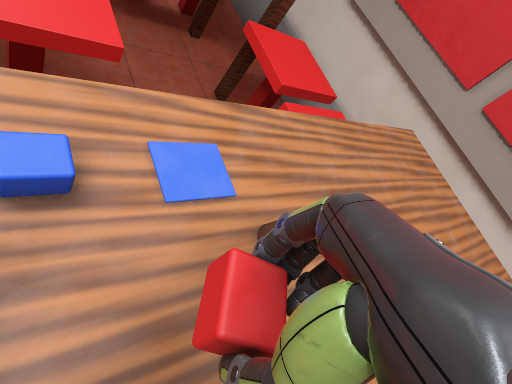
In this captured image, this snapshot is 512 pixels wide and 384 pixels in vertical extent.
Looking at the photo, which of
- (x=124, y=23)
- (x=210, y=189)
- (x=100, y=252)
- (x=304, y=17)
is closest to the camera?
(x=100, y=252)

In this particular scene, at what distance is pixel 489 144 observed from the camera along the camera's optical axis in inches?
50.55

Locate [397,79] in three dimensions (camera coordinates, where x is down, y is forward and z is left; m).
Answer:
(-0.579, 1.591, -0.729)

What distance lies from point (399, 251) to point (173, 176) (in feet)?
0.900

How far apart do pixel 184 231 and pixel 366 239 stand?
0.770 feet

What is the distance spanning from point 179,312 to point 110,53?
75.7 cm

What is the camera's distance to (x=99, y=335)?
0.743ft

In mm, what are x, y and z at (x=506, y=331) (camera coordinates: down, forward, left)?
(28, 62, -50)

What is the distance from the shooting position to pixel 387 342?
74 millimetres

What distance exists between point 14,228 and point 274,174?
29.4cm

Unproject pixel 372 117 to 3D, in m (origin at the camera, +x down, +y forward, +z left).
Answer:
(-0.411, 1.706, -0.643)

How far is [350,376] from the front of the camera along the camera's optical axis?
90 mm

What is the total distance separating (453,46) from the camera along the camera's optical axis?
1344 millimetres

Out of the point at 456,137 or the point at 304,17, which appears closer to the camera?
the point at 456,137

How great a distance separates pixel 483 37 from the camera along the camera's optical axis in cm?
126.3

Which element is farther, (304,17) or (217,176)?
(304,17)

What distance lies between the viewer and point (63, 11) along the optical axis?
73.5 centimetres

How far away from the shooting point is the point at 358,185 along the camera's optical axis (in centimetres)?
55.1

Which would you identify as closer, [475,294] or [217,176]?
[475,294]

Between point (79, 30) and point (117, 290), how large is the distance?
73.7 centimetres

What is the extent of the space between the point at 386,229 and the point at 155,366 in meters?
0.217

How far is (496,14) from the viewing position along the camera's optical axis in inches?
48.30

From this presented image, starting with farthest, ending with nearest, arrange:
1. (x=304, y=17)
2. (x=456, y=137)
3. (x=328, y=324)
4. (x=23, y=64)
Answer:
(x=304, y=17) > (x=456, y=137) > (x=23, y=64) > (x=328, y=324)
